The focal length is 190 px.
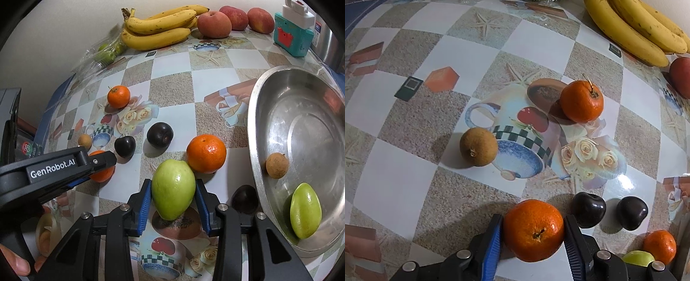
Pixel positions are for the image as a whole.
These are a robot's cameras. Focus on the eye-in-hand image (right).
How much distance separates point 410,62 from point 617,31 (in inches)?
9.96

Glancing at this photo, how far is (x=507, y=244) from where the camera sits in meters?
0.10

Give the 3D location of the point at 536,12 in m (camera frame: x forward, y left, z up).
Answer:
(0.206, -0.021, 0.172)

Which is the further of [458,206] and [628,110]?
[628,110]

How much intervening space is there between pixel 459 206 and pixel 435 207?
0.060 ft

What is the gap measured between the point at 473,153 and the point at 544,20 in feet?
0.62

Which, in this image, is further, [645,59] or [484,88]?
[645,59]

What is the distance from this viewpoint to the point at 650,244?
116 mm

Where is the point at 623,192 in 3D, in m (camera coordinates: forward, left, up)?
(0.145, -0.096, -0.045)

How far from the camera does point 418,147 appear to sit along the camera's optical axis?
5.20 inches

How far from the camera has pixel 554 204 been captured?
0.439ft

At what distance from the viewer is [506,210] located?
0.13 m

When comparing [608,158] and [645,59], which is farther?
[645,59]

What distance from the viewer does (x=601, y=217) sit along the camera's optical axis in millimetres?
117

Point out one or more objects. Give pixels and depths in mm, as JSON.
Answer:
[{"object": "stemmed mandarin", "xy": [582, 101], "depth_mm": 134}, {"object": "orange mandarin", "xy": [533, 230], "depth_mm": 93}, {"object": "brown longan", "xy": [478, 147], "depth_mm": 116}]

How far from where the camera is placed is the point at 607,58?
19.6cm

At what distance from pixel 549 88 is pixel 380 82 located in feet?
0.55

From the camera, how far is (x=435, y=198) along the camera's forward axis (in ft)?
0.40
